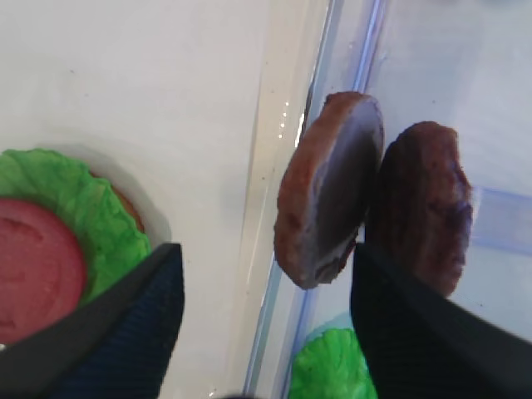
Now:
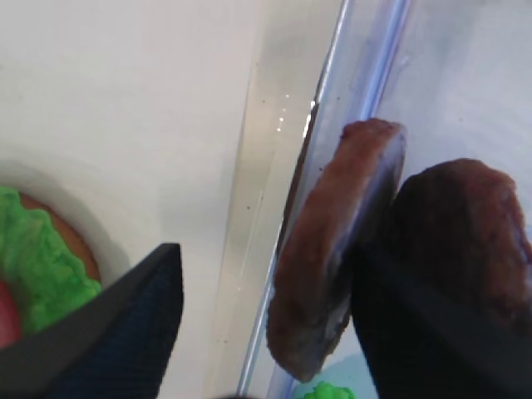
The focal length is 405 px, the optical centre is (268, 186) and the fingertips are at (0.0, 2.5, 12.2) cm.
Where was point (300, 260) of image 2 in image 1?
[294, 183]
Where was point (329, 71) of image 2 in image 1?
[322, 65]
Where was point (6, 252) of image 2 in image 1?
[76, 212]
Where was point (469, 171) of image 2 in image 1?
[424, 128]
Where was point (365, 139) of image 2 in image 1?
[340, 101]
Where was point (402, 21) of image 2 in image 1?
[379, 24]
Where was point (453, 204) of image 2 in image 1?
[414, 154]
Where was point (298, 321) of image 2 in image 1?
[294, 227]
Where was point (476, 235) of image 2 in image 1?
[424, 167]
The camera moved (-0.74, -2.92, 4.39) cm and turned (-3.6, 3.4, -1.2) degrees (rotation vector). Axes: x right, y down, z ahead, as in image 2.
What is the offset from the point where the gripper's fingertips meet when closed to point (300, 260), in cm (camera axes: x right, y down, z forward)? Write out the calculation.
Same point in image 1: (294, 183)
Lens distortion: small
With the camera's turn undone = (294, 183) rotated by (3.6, -3.4, 1.2) degrees = (270, 158)
Disparity in y = 158 − 260 = -102 px
Pixels from centre = 158 − 186 = -28 px
Depth = (focal length × move down − pixels from centre × move ahead) / disparity = (405 × (-2.92) − (-28) × 4.39) / (-102) = (-1182.6 − (-122.92)) / (-102) = -1059.68 / (-102) = 10.4 cm
Right of the camera = (x − centre x) × depth / focal length = (300 − 268) × 10.4 / 405 = 0.8 cm
Down from the camera = (y − centre y) × depth / focal length = (260 − 186) × 10.4 / 405 = 1.9 cm
From the fingertips = (right, down, depth) − fingertips = (0.8, 1.9, 10.4) − (0.0, 2.5, 12.2) = (0.8, -0.6, -1.8) cm
Would the fingertips close on that exact spot? maybe
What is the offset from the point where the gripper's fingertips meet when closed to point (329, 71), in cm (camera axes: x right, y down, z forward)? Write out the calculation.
Same point in image 1: (322, 65)
Lens distortion: small
With the camera's turn undone = (322, 65) rotated by (3.6, -3.4, 1.2) degrees = (301, 39)
Disparity in y = 39 − 71 = -32 px
Pixels from centre = 39 − 186 = -147 px
Depth = (focal length × move down − pixels from centre × move ahead) / disparity = (405 × (-2.92) − (-147) × 4.39) / (-32) = (-1182.6 − (-645.33)) / (-32) = -537.27 / (-32) = 16.8 cm
Right of the camera = (x − centre x) × depth / focal length = (329 − 268) × 16.8 / 405 = 2.5 cm
Down from the camera = (y − centre y) × depth / focal length = (71 − 186) × 16.8 / 405 = -4.8 cm
From the fingertips = (right, down, depth) − fingertips = (2.5, -4.8, 16.8) − (0.0, 2.5, 12.2) = (2.5, -7.3, 4.6) cm
Would the fingertips close on that exact spot? no
